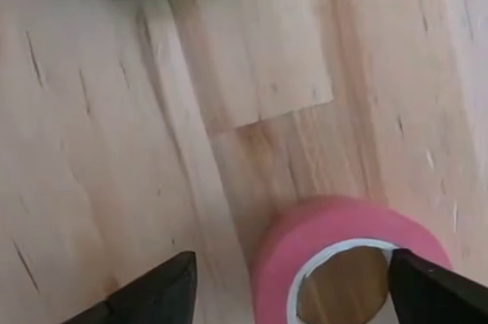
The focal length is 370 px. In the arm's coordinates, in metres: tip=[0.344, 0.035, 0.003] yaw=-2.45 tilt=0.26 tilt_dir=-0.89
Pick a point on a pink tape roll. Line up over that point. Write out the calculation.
Pink tape roll: at (349, 298)
Spot straight below the gripper: (299, 264)
Offset right in the picture ≈ 0.020 m
Offset up in the picture ≈ -0.018 m
Picture right, in the arm's axes = (cos(yaw), sin(yaw)) = (cos(-2.45), sin(-2.45)) = (-0.770, -0.638)
Picture up, in the arm's axes = (-sin(yaw), cos(yaw)) = (0.638, -0.770)
Move = offset right · picture right + offset up · picture up = 0.020 · (-0.770, -0.638) + (-0.018) · (0.638, -0.770) = (-0.027, 0.001) m
Goal = tip + move = (0.344, 0.035) + (-0.027, 0.001) = (0.317, 0.036) m
Distance to move = √((-0.027)² + 0.001²) = 0.027 m
Lined up before the move (within 0.02 m)? 0.027 ≥ 0.02, so no
